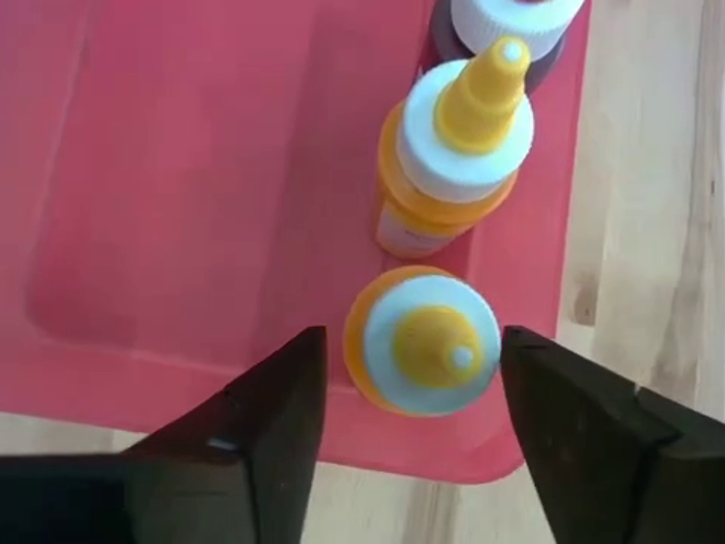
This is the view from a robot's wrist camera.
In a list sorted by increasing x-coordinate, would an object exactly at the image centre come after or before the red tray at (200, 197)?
after
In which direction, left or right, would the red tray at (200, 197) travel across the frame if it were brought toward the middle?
right
